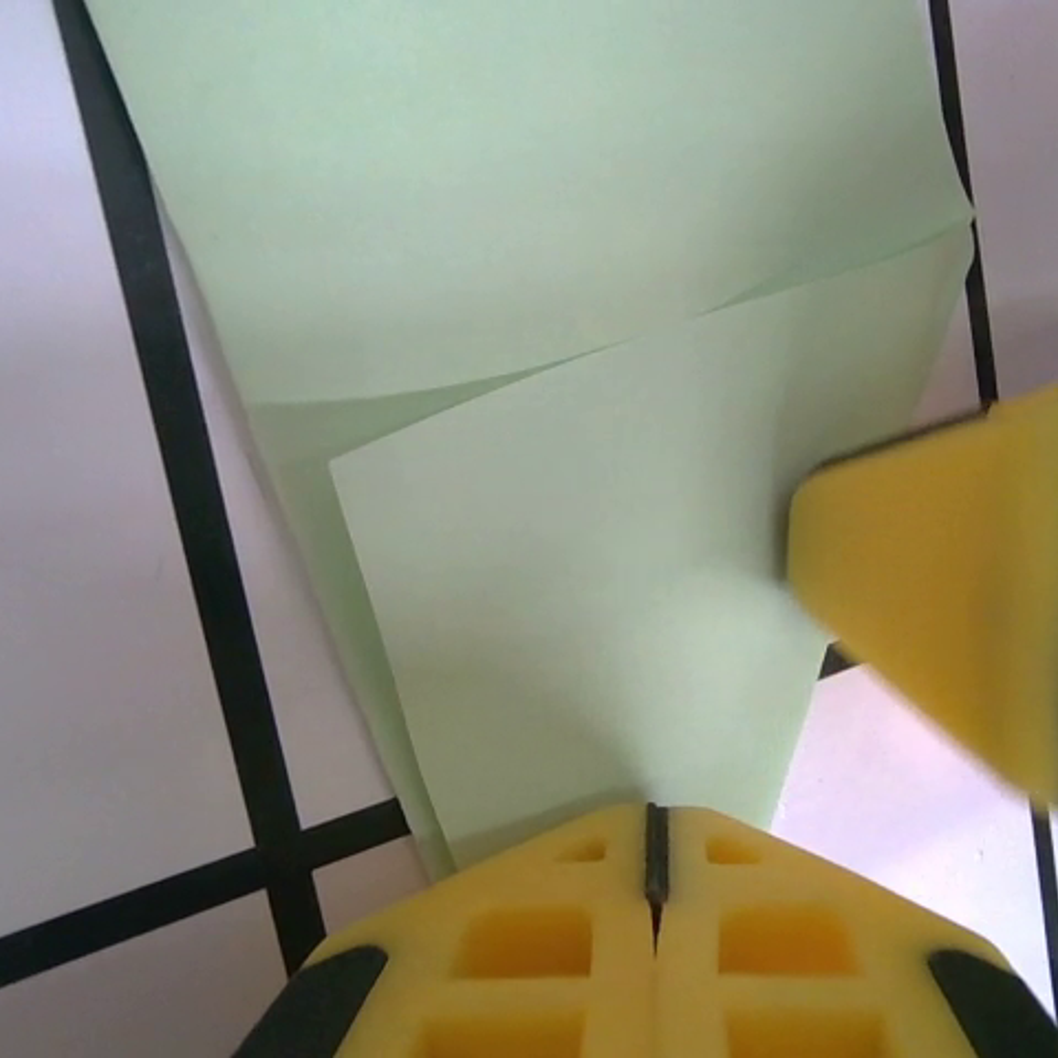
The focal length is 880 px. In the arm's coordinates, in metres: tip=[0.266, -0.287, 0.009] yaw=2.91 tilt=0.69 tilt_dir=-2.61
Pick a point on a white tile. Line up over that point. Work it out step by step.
White tile: pixel (87, 759)
Where the gripper would land: (643, 843)
Offset right in the image ≈ -0.052 m
Offset up in the image ≈ 0.015 m
Image right, in the arm's axes = (cos(yaw), sin(yaw)) = (cos(2.91), sin(2.91)) = (-0.973, 0.230)
Image up, in the arm's axes = (-sin(yaw), cos(yaw)) = (-0.230, -0.973)
Move = offset right * image right + offset up * image up = -0.052 * (-0.973, 0.230) + 0.015 * (-0.230, -0.973) = (0.047, -0.027) m
New position = tip + move = (0.266, -0.287) + (0.047, -0.027) = (0.313, -0.314) m
Distance to move = sqrt(0.047^2 + (-0.027)^2) = 0.054 m
Lined up to begin with (within 0.02 m)? 0.054 >= 0.02, so no
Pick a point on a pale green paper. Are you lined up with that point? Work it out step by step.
Pale green paper: pixel (567, 538)
Where the gripper would land: (643, 843)
Offset right in the image ≈ -0.009 m
Offset up in the image ≈ 0.034 m
Image right, in the arm's axes = (cos(yaw), sin(yaw)) = (cos(2.91), sin(2.91)) = (-0.973, 0.230)
Image up, in the arm's axes = (-sin(yaw), cos(yaw)) = (-0.230, -0.973)
Move = offset right * image right + offset up * image up = -0.009 * (-0.973, 0.230) + 0.034 * (-0.230, -0.973) = (0.001, -0.035) m
New position = tip + move = (0.266, -0.287) + (0.001, -0.035) = (0.267, -0.322) m
Distance to move = sqrt(0.001^2 + (-0.035)^2) = 0.035 m
Lined up (within 0.02 m)? 0.035 >= 0.02, so no
